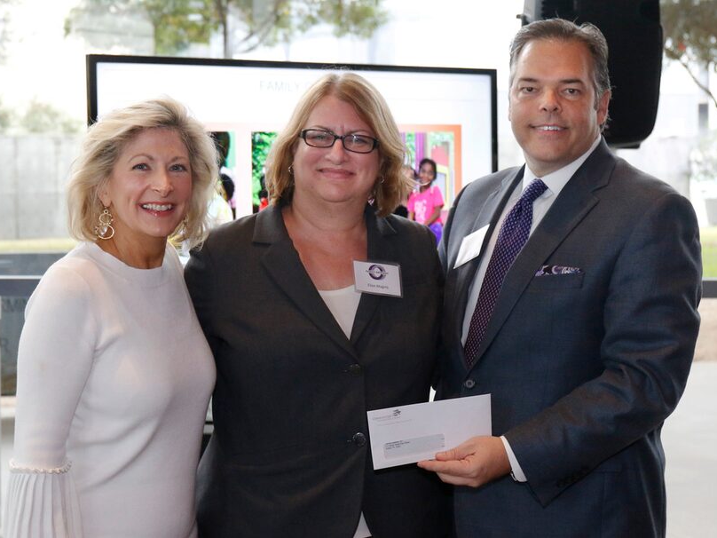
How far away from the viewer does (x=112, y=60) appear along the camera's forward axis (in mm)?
3197

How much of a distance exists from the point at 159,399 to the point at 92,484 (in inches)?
10.1

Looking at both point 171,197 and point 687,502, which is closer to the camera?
point 171,197

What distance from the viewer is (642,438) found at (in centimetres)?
218

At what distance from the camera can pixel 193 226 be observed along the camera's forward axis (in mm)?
2336

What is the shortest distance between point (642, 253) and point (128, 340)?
50.6 inches

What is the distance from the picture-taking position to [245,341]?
7.25ft

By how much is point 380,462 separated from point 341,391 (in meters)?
0.23

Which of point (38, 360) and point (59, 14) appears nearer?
point (38, 360)

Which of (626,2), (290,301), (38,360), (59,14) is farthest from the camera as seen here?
(59,14)

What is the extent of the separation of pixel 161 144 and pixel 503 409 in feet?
3.76

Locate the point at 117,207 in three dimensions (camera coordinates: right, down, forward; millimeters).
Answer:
(-621, -159, 2098)

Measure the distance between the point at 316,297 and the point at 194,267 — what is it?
40 centimetres

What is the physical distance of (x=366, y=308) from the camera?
7.43 ft

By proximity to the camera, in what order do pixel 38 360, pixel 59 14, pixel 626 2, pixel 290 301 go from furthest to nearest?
pixel 59 14 → pixel 626 2 → pixel 290 301 → pixel 38 360

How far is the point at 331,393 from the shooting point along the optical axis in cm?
220

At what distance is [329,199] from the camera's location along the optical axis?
2.34 metres

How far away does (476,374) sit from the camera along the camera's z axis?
2.21 metres

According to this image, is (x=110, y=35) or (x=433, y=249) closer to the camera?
(x=433, y=249)

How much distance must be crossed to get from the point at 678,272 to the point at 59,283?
58.6 inches

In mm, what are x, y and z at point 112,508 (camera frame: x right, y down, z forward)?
(-608, 590, 2010)

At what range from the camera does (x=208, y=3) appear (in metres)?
4.93

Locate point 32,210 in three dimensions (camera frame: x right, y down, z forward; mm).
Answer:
(-1901, -339, 4746)
